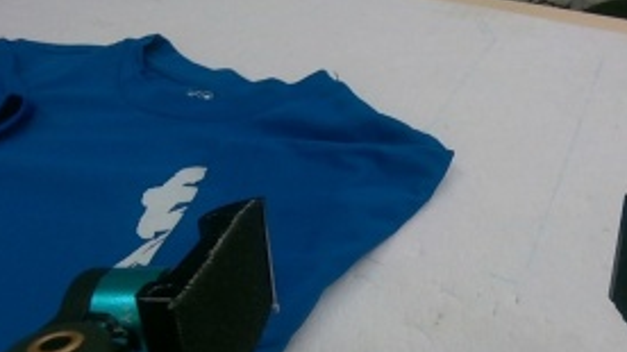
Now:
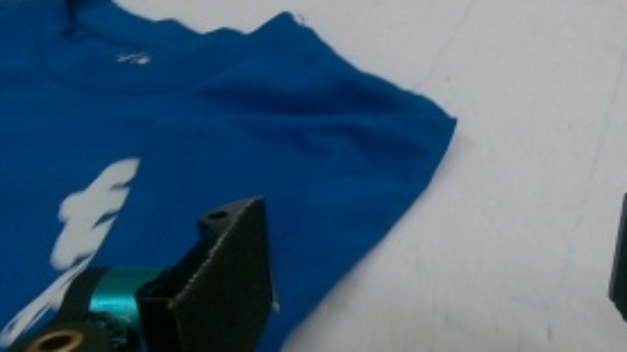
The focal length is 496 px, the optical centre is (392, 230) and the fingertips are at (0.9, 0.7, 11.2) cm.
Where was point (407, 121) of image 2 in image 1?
[415, 150]
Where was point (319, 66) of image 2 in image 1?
[348, 109]
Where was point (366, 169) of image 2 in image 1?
[383, 182]
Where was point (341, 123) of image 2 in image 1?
[364, 149]
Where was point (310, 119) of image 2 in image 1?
[341, 144]
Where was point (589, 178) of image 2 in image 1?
[550, 201]
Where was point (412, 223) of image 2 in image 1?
[418, 224]
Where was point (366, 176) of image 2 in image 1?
[383, 186]
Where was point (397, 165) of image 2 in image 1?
[406, 181]
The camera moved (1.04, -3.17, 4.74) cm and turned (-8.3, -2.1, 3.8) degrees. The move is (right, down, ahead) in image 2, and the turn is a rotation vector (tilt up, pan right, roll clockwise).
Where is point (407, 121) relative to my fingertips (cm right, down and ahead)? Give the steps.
Match in image 1: (415, 150)
Lens distortion: small
With the camera's turn undone = (415, 150) rotated by (8.3, 2.1, -3.8) degrees = (426, 72)
Disparity in y = 72 - 121 = -49 px
Pixels from centre = 72 - 230 = -158 px
Depth = (focal length * move down - pixels from centre * move ahead) / disparity = (496 * (-3.17) - (-158) * 4.74) / (-49) = (-1572.32 - (-748.92)) / (-49) = -823.4 / (-49) = 16.8 cm
Right of the camera = (x - centre x) * depth / focal length = (407 - 392) * 16.8 / 496 = 0.5 cm
Down from the camera = (y - centre y) * depth / focal length = (121 - 230) * 16.8 / 496 = -3.7 cm
Offset = (right, down, depth) - fingertips = (0.5, -3.7, 16.8) - (0.9, 0.7, 11.2) = (-0.4, -4.4, 5.6) cm
Between the fingers? no
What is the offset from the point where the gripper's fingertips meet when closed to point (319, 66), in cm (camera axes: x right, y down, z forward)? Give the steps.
Match in image 1: (348, 109)
Lens distortion: small
With the camera's turn undone = (348, 109) rotated by (8.3, 2.1, -3.8) degrees = (354, 33)
Disparity in x = 354 - 319 = 35 px
Pixels from centre = 354 - 392 = -38 px
Depth = (focal length * move right - pixels from centre * move ahead) / disparity = (496 * 1.04 - (-38) * 4.74) / 35 = (515.84 - (-180.12)) / 35 = 695.96 / 35 = 19.9 cm
Right of the camera = (x - centre x) * depth / focal length = (319 - 392) * 19.9 / 496 = -2.9 cm
Down from the camera = (y - centre y) * depth / focal length = (66 - 230) * 19.9 / 496 = -6.6 cm
Offset = (right, down, depth) - fingertips = (-2.9, -6.6, 19.9) - (0.9, 0.7, 11.2) = (-3.8, -7.3, 8.7) cm
Between the fingers? no
